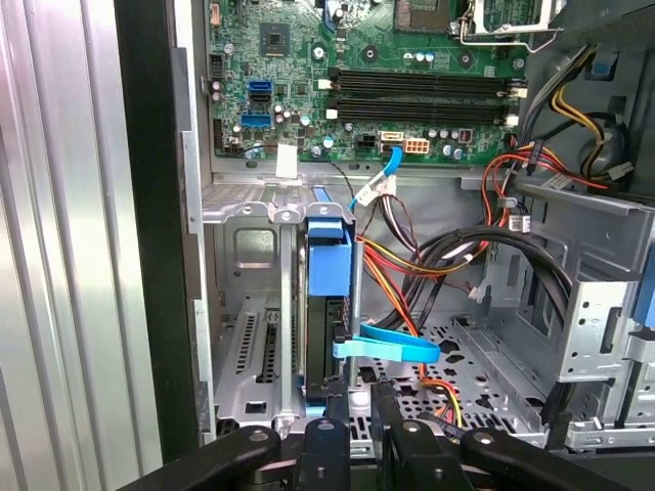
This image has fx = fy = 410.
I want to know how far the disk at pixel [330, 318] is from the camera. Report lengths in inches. 8.7 in.
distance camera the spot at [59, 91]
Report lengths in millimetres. 159 mm.
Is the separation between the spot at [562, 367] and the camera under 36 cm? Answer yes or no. Yes.
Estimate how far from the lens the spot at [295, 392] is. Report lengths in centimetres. 23.4 cm.
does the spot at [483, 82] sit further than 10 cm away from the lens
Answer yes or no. Yes.
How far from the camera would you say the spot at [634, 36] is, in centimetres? 28.6 cm.
